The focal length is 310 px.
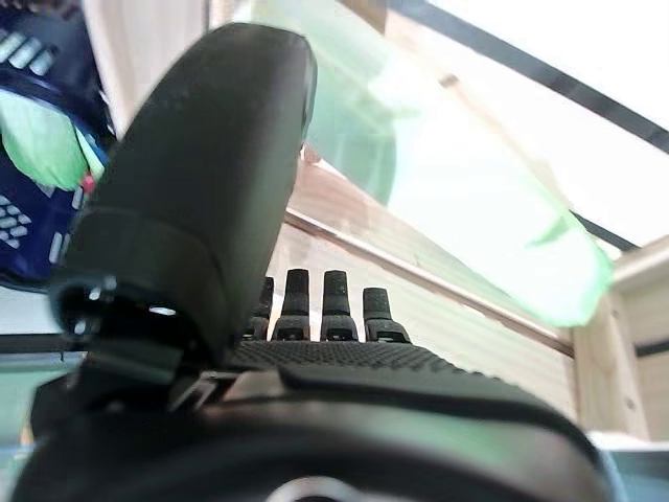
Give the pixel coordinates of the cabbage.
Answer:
(469,209)

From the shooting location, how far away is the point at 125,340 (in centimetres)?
5.3

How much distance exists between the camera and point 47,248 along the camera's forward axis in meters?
0.575

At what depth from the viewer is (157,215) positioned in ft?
0.176

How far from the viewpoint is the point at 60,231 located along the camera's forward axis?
0.592 metres

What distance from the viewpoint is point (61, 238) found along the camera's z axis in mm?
590
